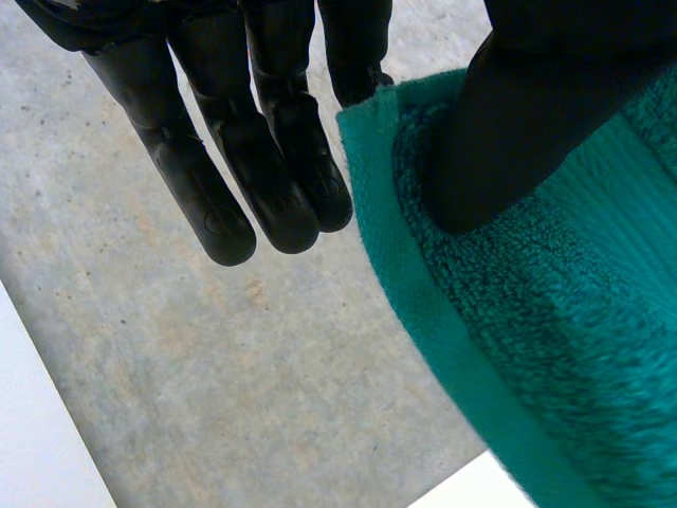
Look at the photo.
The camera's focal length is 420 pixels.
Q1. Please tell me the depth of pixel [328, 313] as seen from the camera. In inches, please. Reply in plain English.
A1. Along the camera's viewing axis, pixel [328, 313] is 26.3 inches out.

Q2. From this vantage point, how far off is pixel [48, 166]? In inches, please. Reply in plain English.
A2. Looking through the camera, pixel [48, 166] is about 25.7 inches away.

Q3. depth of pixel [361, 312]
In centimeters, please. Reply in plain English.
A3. Pixel [361, 312] is at a depth of 67.5 centimeters.

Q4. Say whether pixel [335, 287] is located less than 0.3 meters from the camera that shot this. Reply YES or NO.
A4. NO

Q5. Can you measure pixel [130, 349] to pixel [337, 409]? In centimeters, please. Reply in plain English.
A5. Pixel [337, 409] lies at a distance from pixel [130, 349] of about 33.1 centimeters.

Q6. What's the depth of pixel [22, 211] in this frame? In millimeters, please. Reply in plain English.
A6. From the viewpoint of this photo, pixel [22, 211] is 641 millimeters away.

